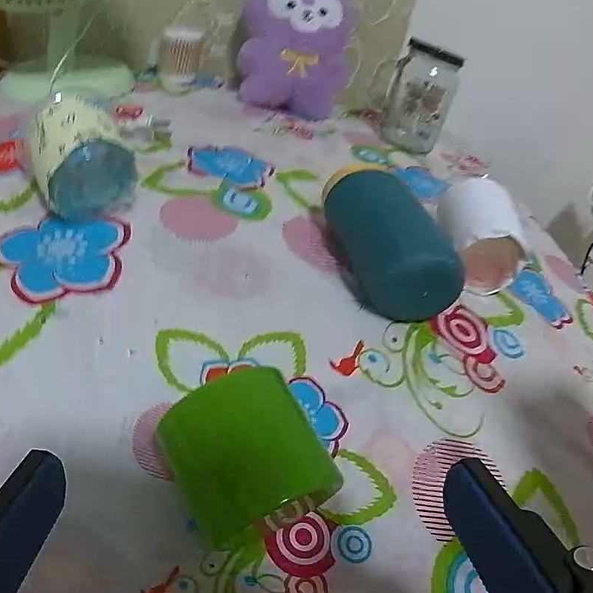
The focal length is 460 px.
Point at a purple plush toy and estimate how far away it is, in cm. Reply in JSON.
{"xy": [298, 14], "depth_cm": 44.9}
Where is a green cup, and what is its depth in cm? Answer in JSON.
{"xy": [248, 460], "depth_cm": 13.5}
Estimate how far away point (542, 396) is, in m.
0.248
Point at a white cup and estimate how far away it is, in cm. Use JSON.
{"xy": [475, 212], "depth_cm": 29.1}
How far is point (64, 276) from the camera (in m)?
0.238
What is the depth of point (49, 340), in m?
0.205
